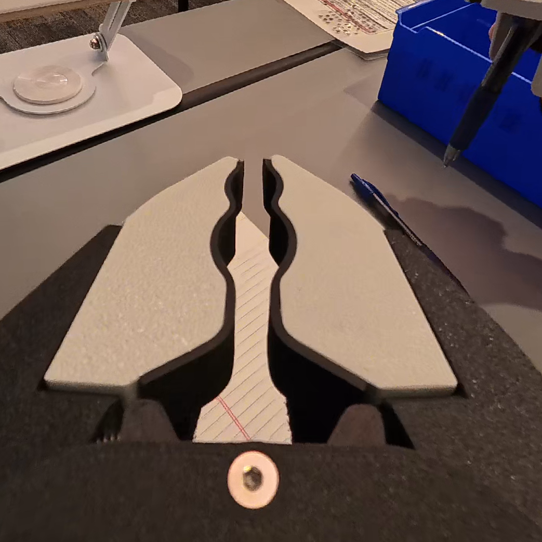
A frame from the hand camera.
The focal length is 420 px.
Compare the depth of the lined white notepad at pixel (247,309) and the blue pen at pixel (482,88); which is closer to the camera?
the blue pen
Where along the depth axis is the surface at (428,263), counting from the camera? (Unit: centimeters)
9.0 centimeters
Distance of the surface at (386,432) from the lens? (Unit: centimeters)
6.8 centimeters
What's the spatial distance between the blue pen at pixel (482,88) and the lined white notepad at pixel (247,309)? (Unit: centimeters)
19.6 centimeters
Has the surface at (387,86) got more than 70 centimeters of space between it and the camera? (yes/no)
no
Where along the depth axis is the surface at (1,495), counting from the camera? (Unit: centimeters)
5.3 centimeters
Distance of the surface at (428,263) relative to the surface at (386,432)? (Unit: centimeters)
3.7 centimeters
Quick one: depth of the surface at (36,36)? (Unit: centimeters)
159.1 centimeters
